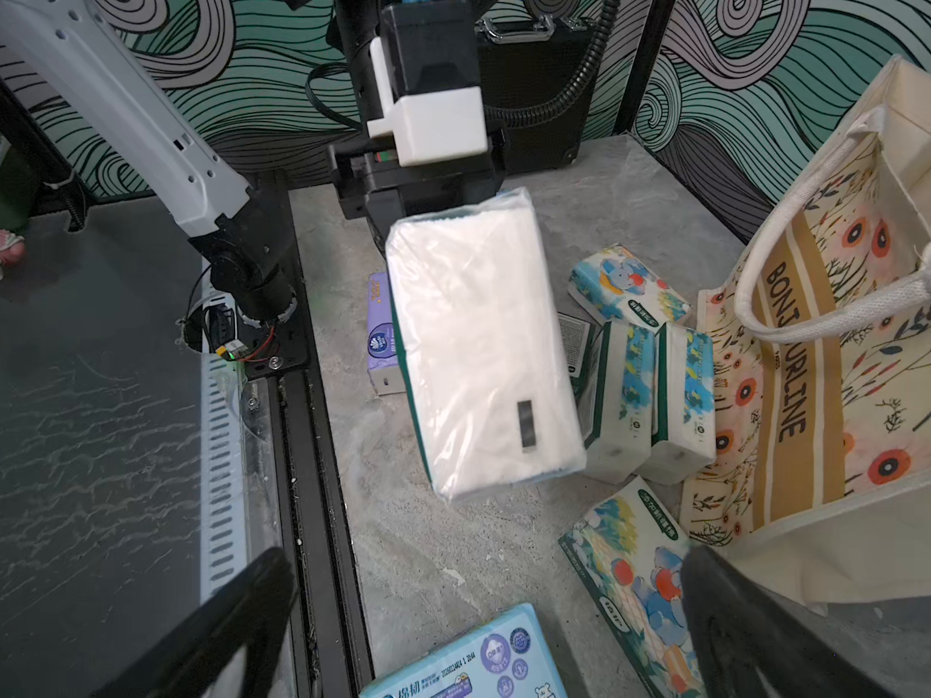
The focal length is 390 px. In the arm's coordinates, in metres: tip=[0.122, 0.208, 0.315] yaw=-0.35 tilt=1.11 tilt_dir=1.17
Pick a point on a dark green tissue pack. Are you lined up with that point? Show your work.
Dark green tissue pack: pixel (484, 362)
Going straight down, the gripper lands at: (447, 635)
Offset right in the image ~ 0.002 m
Offset up in the image ~ 0.059 m
Image right, in the arm's axes = (cos(yaw), sin(yaw)) = (cos(-0.35), sin(-0.35)) = (0.939, -0.343)
Image up, in the arm's axes = (-sin(yaw), cos(yaw)) = (0.343, 0.939)
Move = offset right * image right + offset up * image up = 0.002 * (0.939, -0.343) + 0.059 * (0.343, 0.939) = (0.022, 0.055) m
New position = tip + move = (0.122, 0.208) + (0.022, 0.055) = (0.144, 0.263) m
Distance to move = sqrt(0.022**2 + 0.055**2) = 0.059 m
Lined up (within 0.02 m)? 0.059 >= 0.02, so no
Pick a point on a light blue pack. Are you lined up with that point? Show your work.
Light blue pack: pixel (471, 663)
Going straight down, the gripper lands at: (447, 635)
Offset right in the image ~ 0.018 m
Offset up in the image ~ -0.019 m
Image right, in the arm's axes = (cos(yaw), sin(yaw)) = (cos(-0.35), sin(-0.35)) = (0.939, -0.343)
Image up, in the arm's axes = (-sin(yaw), cos(yaw)) = (0.343, 0.939)
Move = offset right * image right + offset up * image up = 0.018 * (0.939, -0.343) + (-0.019) * (0.343, 0.939) = (0.010, -0.024) m
New position = tip + move = (0.122, 0.208) + (0.010, -0.024) = (0.132, 0.184) m
Distance to move = sqrt(0.010**2 + (-0.024)**2) = 0.026 m
Lined up (within 0.02 m)? 0.026 >= 0.02, so no
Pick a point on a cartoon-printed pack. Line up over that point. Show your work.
Cartoon-printed pack: pixel (635, 575)
Going straight down, the gripper lands at: (447, 635)
Offset right in the image ~ 0.154 m
Offset up in the image ~ 0.037 m
Image right, in the arm's axes = (cos(yaw), sin(yaw)) = (cos(-0.35), sin(-0.35)) = (0.939, -0.343)
Image up, in the arm's axes = (-sin(yaw), cos(yaw)) = (0.343, 0.939)
Move = offset right * image right + offset up * image up = 0.154 * (0.939, -0.343) + 0.037 * (0.343, 0.939) = (0.157, -0.018) m
New position = tip + move = (0.122, 0.208) + (0.157, -0.018) = (0.279, 0.190) m
Distance to move = sqrt(0.157**2 + (-0.018)**2) = 0.158 m
Lined up already (within 0.02 m)? 0.158 >= 0.02, so no
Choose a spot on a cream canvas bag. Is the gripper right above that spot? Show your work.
Cream canvas bag: pixel (876, 362)
Going straight down, the gripper lands at: (447, 635)
Offset right in the image ~ 0.290 m
Offset up in the image ~ 0.142 m
Image right, in the arm's axes = (cos(yaw), sin(yaw)) = (cos(-0.35), sin(-0.35)) = (0.939, -0.343)
Image up, in the arm's axes = (-sin(yaw), cos(yaw)) = (0.343, 0.939)
Move = offset right * image right + offset up * image up = 0.290 * (0.939, -0.343) + 0.142 * (0.343, 0.939) = (0.321, 0.034) m
New position = tip + move = (0.122, 0.208) + (0.321, 0.034) = (0.443, 0.242) m
Distance to move = sqrt(0.321**2 + 0.034**2) = 0.323 m
Lined up (within 0.02 m)? 0.323 >= 0.02, so no
